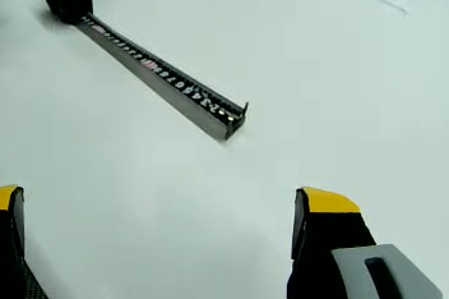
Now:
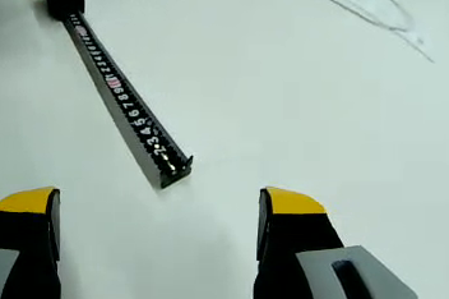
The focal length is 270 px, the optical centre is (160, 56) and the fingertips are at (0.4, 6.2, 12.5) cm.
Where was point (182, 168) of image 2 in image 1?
[238, 117]
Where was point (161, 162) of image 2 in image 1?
[221, 117]
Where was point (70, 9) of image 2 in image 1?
[80, 12]
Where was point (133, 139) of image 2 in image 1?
[186, 106]
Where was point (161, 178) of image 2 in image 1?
[224, 129]
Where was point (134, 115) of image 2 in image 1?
[181, 86]
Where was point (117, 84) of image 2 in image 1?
[154, 65]
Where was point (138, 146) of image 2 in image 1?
[193, 110]
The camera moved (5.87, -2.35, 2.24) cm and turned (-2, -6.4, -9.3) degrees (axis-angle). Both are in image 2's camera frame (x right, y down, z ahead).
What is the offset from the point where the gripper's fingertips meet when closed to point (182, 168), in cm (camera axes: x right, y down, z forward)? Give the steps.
Same point in image 1: (238, 117)
Lens distortion: small
Corrected for the turn = (238, 117) rotated by (2, 6.4, 9.3) degrees = (260, 124)
Disparity in x = 260 - 182 = 78 px
Pixels from centre = 260 - 160 = 100 px
Depth = (focal length · move right - pixels from centre · move ahead) / disparity = (270 · 5.87 - 100 · 2.24) / 78 = (1584.9 - 224) / 78 = 1360.9 / 78 = 17.4 cm
Right of the camera ≈ 1.5 cm
Down from the camera ≈ 7.7 cm
Offset = (right, down, depth) - fingertips = (1.5, 7.7, 17.4) - (0.4, 6.2, 12.5) = (1.1, 1.5, 4.9) cm
Between the fingers? no
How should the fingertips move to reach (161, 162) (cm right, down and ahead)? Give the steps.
Same point in image 1: (221, 117)
Lens distortion: small
Corrected for the turn = (221, 117) rotated by (2, 6.4, 9.3) degrees = (243, 121)
Disparity in x = 243 - 161 = 82 px
Pixels from centre = 243 - 160 = 83 px
Depth = (focal length · move right - pixels from centre · move ahead) / disparity = (270 · 5.87 - 83 · 2.24) / 82 = (1584.9 - 185.92) / 82 = 1398.98 / 82 = 17.1 cm
Right of the camera ≈ 0.1 cm
Down from the camera ≈ 7.1 cm
Offset = (right, down, depth) - fingertips = (0.1, 7.1, 17.1) - (0.4, 6.2, 12.5) = (-0.3, 0.9, 4.6) cm
Between the fingers? no
